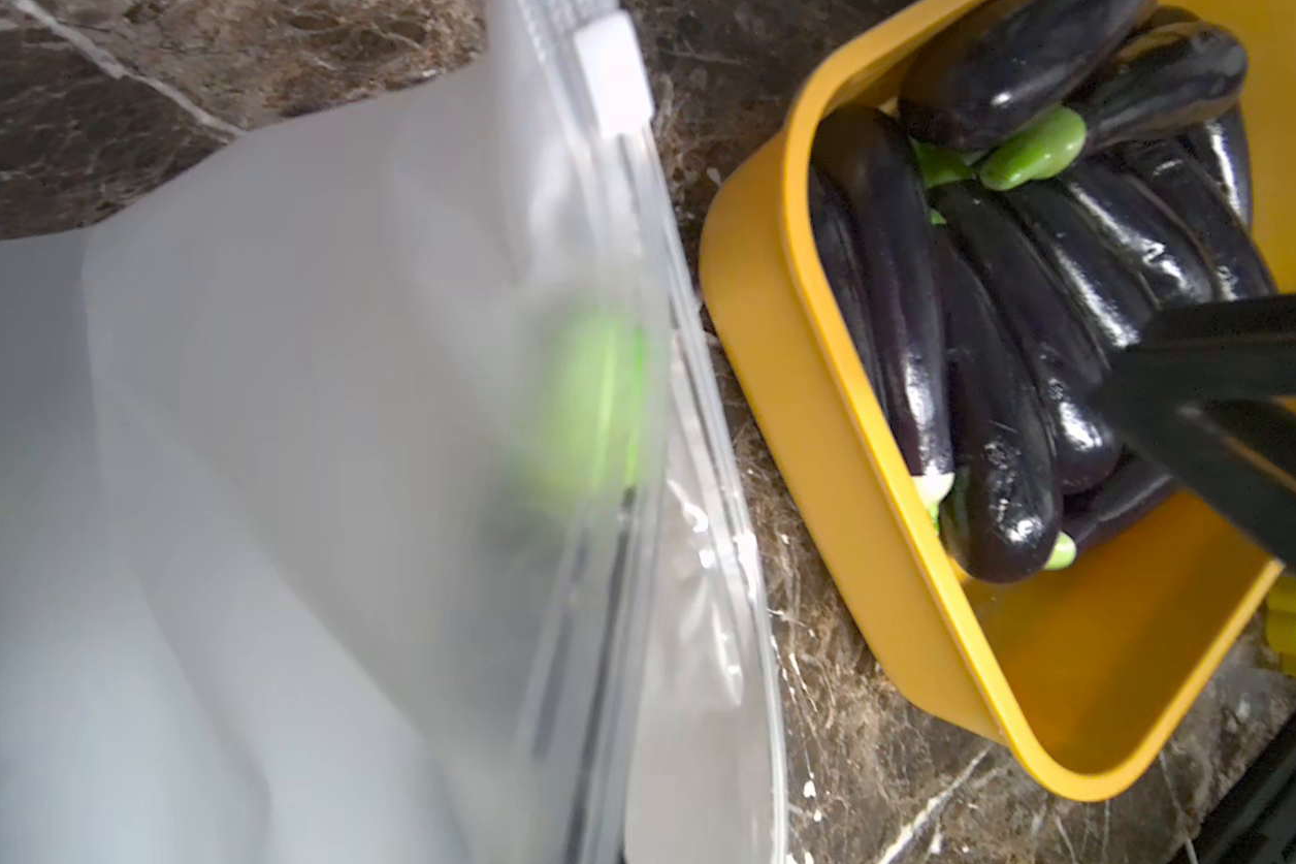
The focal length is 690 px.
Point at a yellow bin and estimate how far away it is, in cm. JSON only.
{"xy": [1067, 665], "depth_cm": 26.9}
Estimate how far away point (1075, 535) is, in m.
0.297
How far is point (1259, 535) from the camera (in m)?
0.123
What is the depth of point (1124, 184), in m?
0.303
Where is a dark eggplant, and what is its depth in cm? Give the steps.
Location: (1061, 351)
Edges: (979, 188), (1104, 475)
Size in pixels = sqrt((1104 - 979)^2 + (475 - 188)^2) = 313 px
True size ≈ 12.3 cm
Depth = focal length * true size / size in pixels = 690 * 12.3 / 313 = 27.1 cm
